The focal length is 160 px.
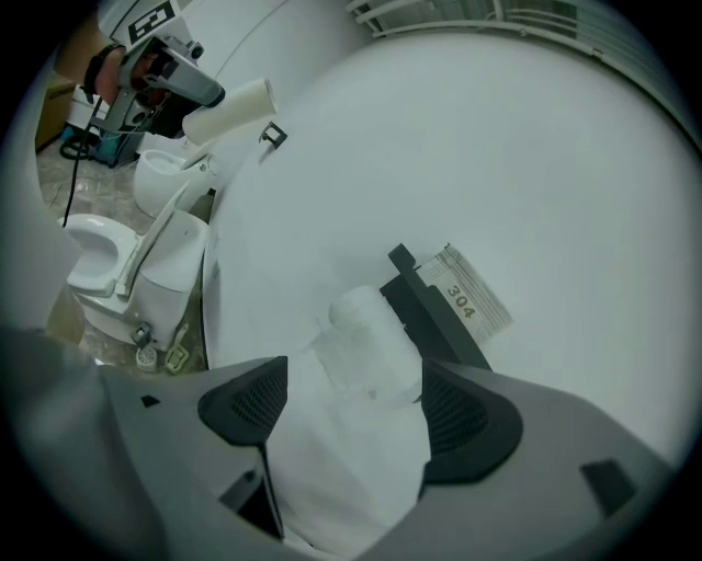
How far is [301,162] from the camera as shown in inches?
20.61

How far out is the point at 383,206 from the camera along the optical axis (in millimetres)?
304

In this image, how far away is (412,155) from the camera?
0.293 meters

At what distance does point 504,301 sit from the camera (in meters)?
0.177

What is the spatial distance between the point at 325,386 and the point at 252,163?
1.346m

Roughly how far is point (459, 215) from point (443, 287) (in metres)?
0.143

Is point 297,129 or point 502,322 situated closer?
point 502,322

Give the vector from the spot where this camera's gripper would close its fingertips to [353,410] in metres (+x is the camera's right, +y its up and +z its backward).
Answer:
(0.009, -0.185, -0.144)

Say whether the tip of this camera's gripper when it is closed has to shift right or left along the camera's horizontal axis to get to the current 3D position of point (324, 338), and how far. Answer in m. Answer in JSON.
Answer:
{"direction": "left", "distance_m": 0.049}

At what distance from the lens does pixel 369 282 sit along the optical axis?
0.287 metres

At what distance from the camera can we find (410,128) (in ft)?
1.014

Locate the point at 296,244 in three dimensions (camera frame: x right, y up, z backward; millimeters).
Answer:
(-145, 86, -413)

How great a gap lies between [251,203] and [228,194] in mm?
682

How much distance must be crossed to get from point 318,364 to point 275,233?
15.67 inches

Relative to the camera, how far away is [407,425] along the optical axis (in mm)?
202

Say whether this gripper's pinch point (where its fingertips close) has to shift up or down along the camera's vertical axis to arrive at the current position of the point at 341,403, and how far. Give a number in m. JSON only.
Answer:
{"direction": "down", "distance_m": 0.182}

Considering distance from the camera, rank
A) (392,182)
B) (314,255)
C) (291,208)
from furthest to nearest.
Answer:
(291,208) > (314,255) > (392,182)

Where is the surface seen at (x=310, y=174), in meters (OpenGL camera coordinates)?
(-0.131, 0.324, -0.463)

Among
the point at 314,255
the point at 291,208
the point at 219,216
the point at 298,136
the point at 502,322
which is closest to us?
the point at 502,322

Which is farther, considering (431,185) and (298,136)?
(298,136)

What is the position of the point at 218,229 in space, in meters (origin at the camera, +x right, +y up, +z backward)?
(-0.903, 0.327, -0.917)

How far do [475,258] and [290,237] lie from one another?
1.404 feet

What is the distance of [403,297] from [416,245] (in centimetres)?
8.6

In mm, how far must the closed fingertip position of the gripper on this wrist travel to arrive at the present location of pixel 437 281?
135

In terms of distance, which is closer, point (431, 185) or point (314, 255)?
point (431, 185)

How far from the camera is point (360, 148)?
1.238 ft

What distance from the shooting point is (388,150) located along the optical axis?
32.7 centimetres
